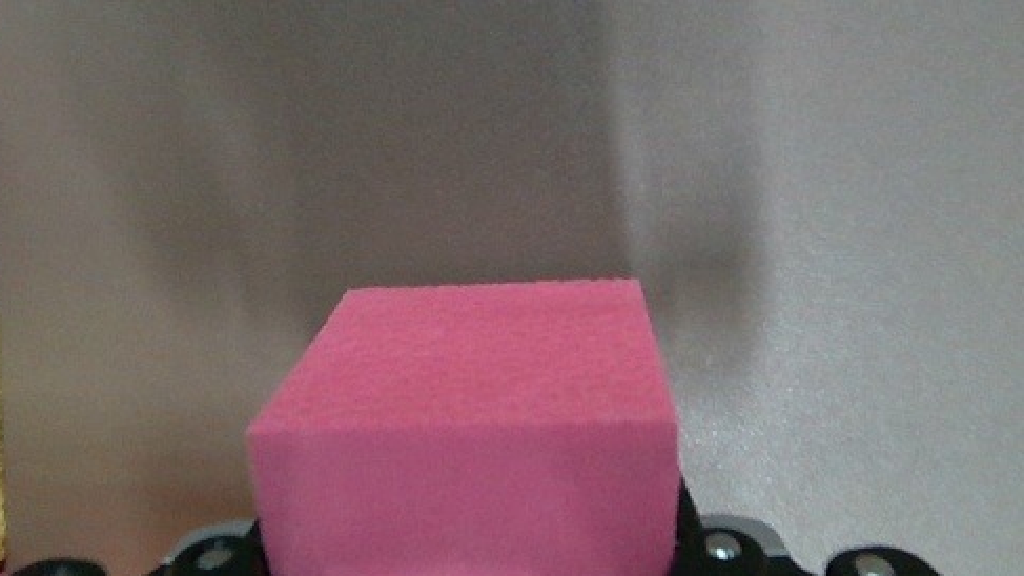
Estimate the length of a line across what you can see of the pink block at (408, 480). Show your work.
Actual size ≈ 5.5 cm
Edge pixels: (254, 486), (677, 472)
Size in pixels = √((677 - 254)² + (486 - 472)²) = 423 px
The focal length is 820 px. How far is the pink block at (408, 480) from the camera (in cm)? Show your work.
Depth = focal length × actual size / size in pixels = 820 × 5.5 / 423 = 10.7 cm
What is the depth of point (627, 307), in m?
0.15
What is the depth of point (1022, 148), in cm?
16.9
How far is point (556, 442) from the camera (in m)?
0.10
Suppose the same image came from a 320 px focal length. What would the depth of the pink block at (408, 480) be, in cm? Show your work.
Depth = focal length × actual size / size in pixels = 320 × 5.5 / 423 = 4.2 cm
